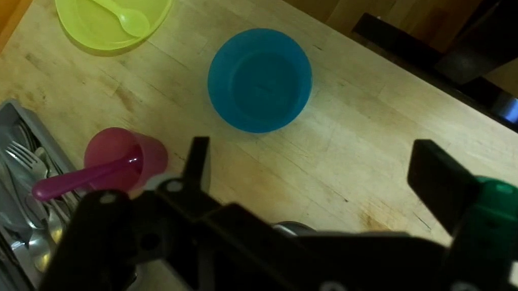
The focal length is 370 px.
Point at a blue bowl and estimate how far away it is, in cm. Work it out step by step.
Location: (260, 80)
Edge pixels: (227, 123), (291, 38)
Size in pixels = sqrt((291 - 227)^2 + (123 - 38)^2) = 106 px
Actual size ≈ 12.0 cm
Distance = focal length * actual size / size in pixels = 370 * 12.0 / 106 = 41.9 cm
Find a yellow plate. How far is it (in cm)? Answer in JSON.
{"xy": [69, 23], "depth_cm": 53.1}
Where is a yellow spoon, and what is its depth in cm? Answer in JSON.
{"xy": [106, 2], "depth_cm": 52.2}
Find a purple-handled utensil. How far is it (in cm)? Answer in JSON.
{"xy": [83, 181], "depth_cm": 40.6}
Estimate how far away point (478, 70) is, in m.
0.900
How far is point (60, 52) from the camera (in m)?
0.546
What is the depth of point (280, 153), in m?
0.451
